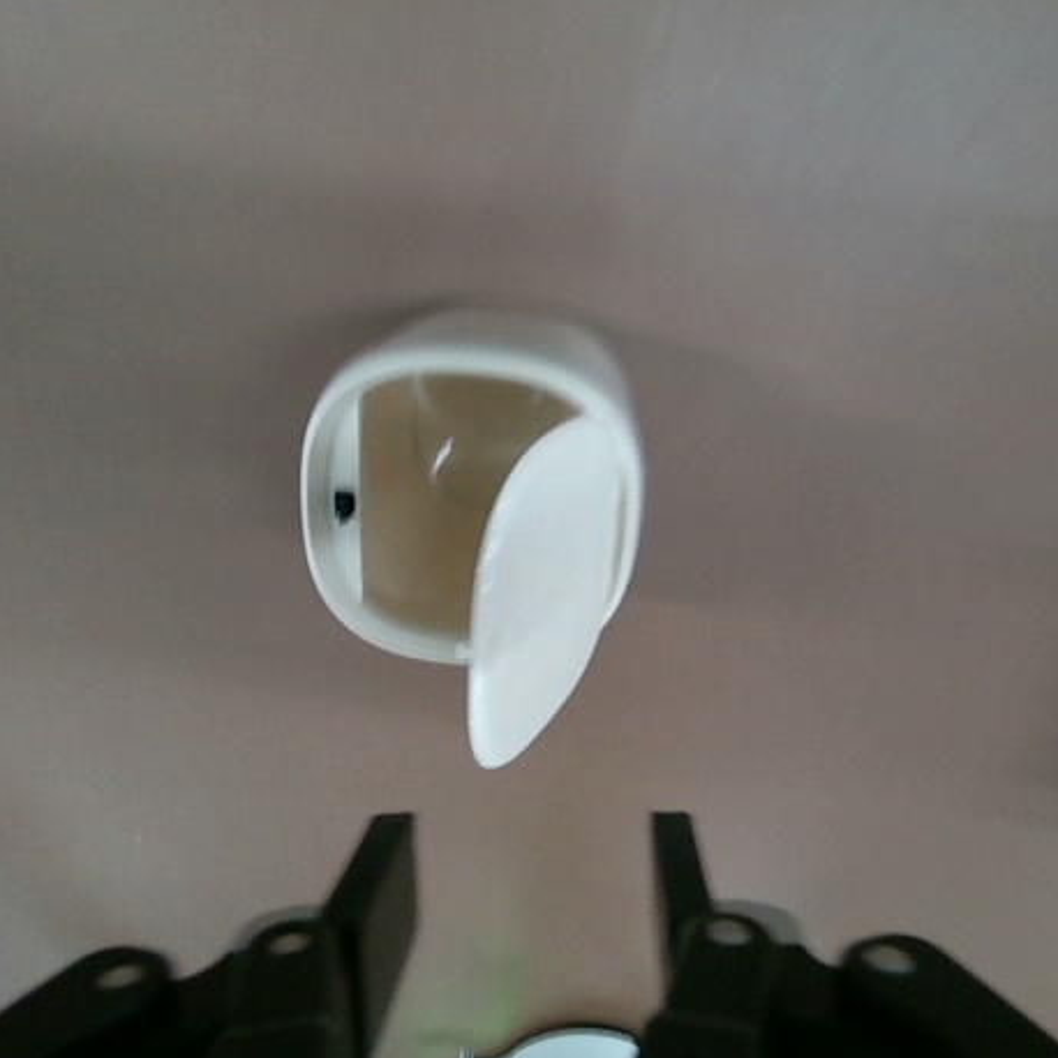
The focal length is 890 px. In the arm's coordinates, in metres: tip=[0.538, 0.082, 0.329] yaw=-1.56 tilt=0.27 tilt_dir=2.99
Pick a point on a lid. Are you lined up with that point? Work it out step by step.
Lid: at (546, 578)
Where the gripper would land: (592, 473)
Gap right in the picture ≈ -0.014 m
Gap up in the picture ≈ -0.025 m
Picture right, in the arm's axes = (cos(yaw), sin(yaw)) = (cos(-1.56), sin(-1.56)) = (0.011, -1.000)
Picture up, in the arm's axes = (-sin(yaw), cos(yaw)) = (1.000, 0.011)
Move = gap right · picture right + gap up · picture up = -0.014 · (0.011, -1.000) + (-0.025) · (1.000, 0.011) = (-0.025, 0.014) m
Goal = tip + move = (0.538, 0.082) + (-0.025, 0.014) = (0.513, 0.096) m
Distance to move = √((-0.025)² + 0.014²) = 0.029 m
Lined up (within 0.02 m)? 0.029 ≥ 0.02, so no
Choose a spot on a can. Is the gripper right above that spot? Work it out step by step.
Can: at (465, 488)
Where the gripper would land: (592, 473)
Gap right in the picture ≈ -0.073 m
Gap up in the picture ≈ -0.049 m
Picture right, in the arm's axes = (cos(yaw), sin(yaw)) = (cos(-1.56), sin(-1.56)) = (0.011, -1.000)
Picture up, in the arm's axes = (-sin(yaw), cos(yaw)) = (1.000, 0.011)
Move = gap right · picture right + gap up · picture up = -0.073 · (0.011, -1.000) + (-0.049) · (1.000, 0.011) = (-0.050, 0.072) m
Goal = tip + move = (0.538, 0.082) + (-0.050, 0.072) = (0.488, 0.154) m
Distance to move = √((-0.050)² + 0.072²) = 0.088 m
Lined up (within 0.02 m)? 0.088 ≥ 0.02, so no
